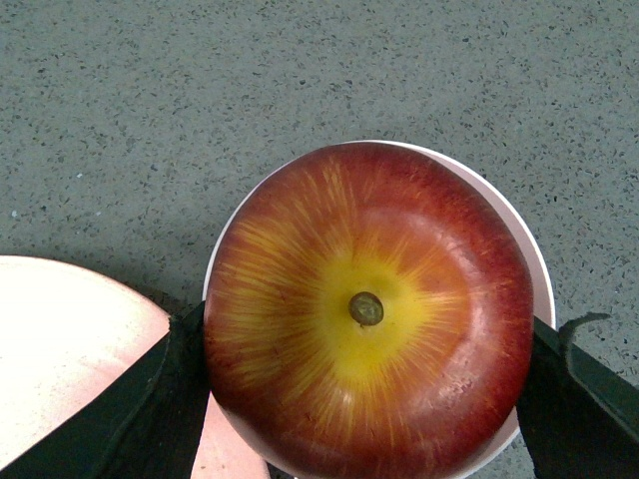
Report the depth value at the spot at (380,134). [centimeters] A rough figure will do.
About 20 cm
Order the spot at (484,48) and the spot at (300,227) by distance to the camera: which is closest?
The spot at (300,227)
Straight-line distance, the spot at (300,227) to the spot at (176,167) in centimeters? A rough figure will do.
About 14 cm
Checking: how far is the spot at (298,372) from my camera right now in centimeters? A rough figure will do.
About 8 cm
distance from the spot at (151,460) to the spot at (298,372) in centimeters? A rough figure will do.
About 3 cm
The spot at (151,460) closer than 8.6 cm to the lens? (Y/N)
Y
Tell me the distance between the camera and the spot at (98,212). [centimeters] A rough figure will do.
About 19 cm
